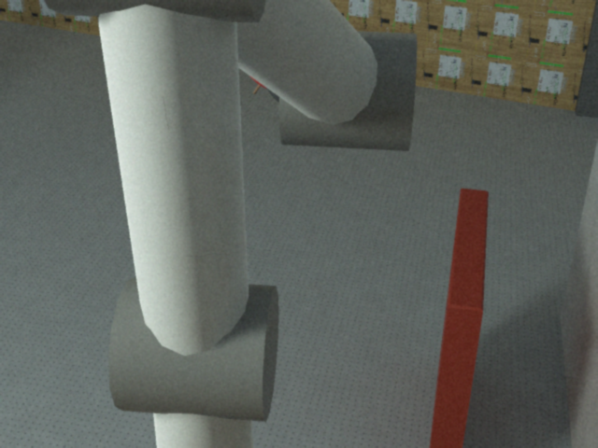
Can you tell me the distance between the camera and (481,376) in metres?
1.99

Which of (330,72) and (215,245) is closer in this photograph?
(215,245)

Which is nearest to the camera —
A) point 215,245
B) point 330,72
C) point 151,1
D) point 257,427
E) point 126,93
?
point 151,1

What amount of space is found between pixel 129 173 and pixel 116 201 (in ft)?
7.80

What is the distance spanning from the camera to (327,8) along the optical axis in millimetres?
447

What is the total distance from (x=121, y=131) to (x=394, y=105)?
8.05 inches

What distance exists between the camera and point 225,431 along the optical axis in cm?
49.6

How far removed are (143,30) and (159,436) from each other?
26.8 centimetres

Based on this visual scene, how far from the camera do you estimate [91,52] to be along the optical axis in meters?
4.01

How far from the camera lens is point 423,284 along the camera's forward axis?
2.32 metres

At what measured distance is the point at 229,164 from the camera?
401 mm

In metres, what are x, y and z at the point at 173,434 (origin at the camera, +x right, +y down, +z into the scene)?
(-0.075, 0.126, 0.495)

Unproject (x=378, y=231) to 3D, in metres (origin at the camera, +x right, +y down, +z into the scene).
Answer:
(0.248, 0.022, 2.574)

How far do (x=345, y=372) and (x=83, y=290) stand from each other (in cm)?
77.7

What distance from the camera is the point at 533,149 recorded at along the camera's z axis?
3.10 meters

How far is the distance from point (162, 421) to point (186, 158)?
19.1 centimetres

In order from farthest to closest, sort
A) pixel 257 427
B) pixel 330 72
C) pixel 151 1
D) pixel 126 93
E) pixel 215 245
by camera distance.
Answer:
pixel 257 427 → pixel 330 72 → pixel 215 245 → pixel 126 93 → pixel 151 1

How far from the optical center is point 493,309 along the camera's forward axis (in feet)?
7.29

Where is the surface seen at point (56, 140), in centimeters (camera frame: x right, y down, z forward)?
(-91.4, -31.5, 312.6)

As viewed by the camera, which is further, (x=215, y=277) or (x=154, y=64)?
(x=215, y=277)

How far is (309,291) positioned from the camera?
2.28 meters

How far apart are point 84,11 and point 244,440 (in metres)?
0.28

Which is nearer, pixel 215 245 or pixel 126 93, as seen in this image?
pixel 126 93
